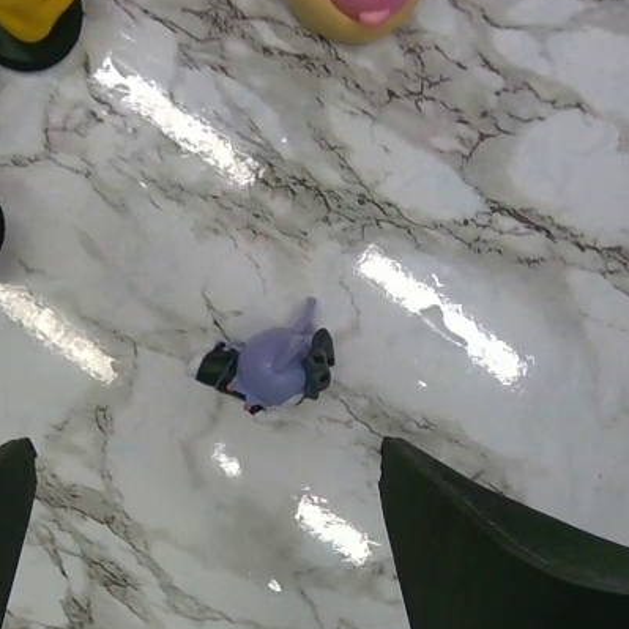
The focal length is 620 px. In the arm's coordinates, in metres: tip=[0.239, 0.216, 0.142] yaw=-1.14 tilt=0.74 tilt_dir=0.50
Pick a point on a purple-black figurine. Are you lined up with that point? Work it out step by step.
Purple-black figurine: pixel (273, 371)
Where the gripper would land if it went straight down: (231, 386)
Offset right in the picture: about 0.018 m
Offset up in the picture: about 0.007 m
Picture right, in the arm's axes = (cos(yaw), sin(yaw)) = (cos(-1.14), sin(-1.14)) = (0.418, -0.909)
Picture up, in the arm's axes = (-sin(yaw), cos(yaw)) = (0.909, 0.418)
Move = offset right * picture right + offset up * picture up = 0.018 * (0.418, -0.909) + 0.007 * (0.909, 0.418) = (0.014, -0.013) m
Goal = tip + move = (0.239, 0.216) + (0.014, -0.013) = (0.253, 0.203) m
Length of the move = sqrt(0.014^2 + (-0.013)^2) = 0.019 m
Lined up (within 0.02 m)? 0.019 < 0.02, so yes
